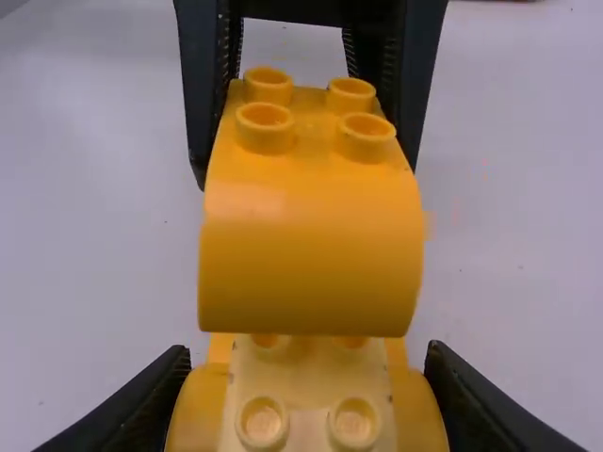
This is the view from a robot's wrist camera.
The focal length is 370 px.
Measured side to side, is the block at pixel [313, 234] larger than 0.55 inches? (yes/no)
Yes

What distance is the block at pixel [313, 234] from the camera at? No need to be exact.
0.05 meters

